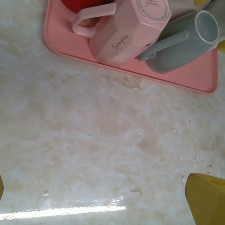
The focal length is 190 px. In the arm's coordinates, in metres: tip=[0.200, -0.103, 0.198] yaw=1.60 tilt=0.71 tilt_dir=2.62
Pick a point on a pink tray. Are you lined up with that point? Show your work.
Pink tray: pixel (194, 72)
Going straight down, the gripper lands at: (40, 153)
Gap right in the picture ≈ 0.314 m
Gap up in the picture ≈ 0.163 m
Picture right, in the arm's axes = (cos(yaw), sin(yaw)) = (cos(1.60), sin(1.60)) = (-0.029, 1.000)
Picture up, in the arm's axes = (-sin(yaw), cos(yaw)) = (-1.000, -0.029)
Move = gap right · picture right + gap up · picture up = 0.314 · (-0.029, 1.000) + 0.163 · (-1.000, -0.029) = (-0.172, 0.309) m
New position = tip + move = (0.200, -0.103) + (-0.172, 0.309) = (0.028, 0.206) m
Length of the move = √((-0.172)² + 0.309²) = 0.354 m
Lined up (within 0.02 m)? 0.354 ≥ 0.02, so no
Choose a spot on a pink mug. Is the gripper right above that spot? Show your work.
Pink mug: pixel (126, 32)
Going straight down, the gripper lands at: (40, 153)
Gap right in the picture ≈ 0.086 m
Gap up in the picture ≈ 0.155 m
Picture right, in the arm's axes = (cos(yaw), sin(yaw)) = (cos(1.60), sin(1.60)) = (-0.029, 1.000)
Picture up, in the arm's axes = (-sin(yaw), cos(yaw)) = (-1.000, -0.029)
Move = gap right · picture right + gap up · picture up = 0.086 · (-0.029, 1.000) + 0.155 · (-1.000, -0.029) = (-0.157, 0.082) m
New position = tip + move = (0.200, -0.103) + (-0.157, 0.082) = (0.043, -0.021) m
Length of the move = √((-0.157)² + 0.082²) = 0.177 m
Lined up (within 0.02 m)? 0.177 ≥ 0.02, so no
